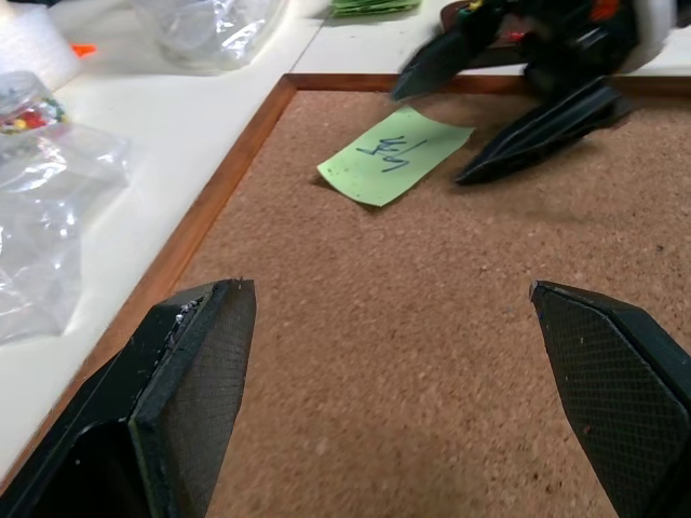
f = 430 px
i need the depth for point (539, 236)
18.7 cm
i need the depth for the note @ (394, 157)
23.5 cm
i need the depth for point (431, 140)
24.0 cm
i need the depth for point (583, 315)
8.1 cm
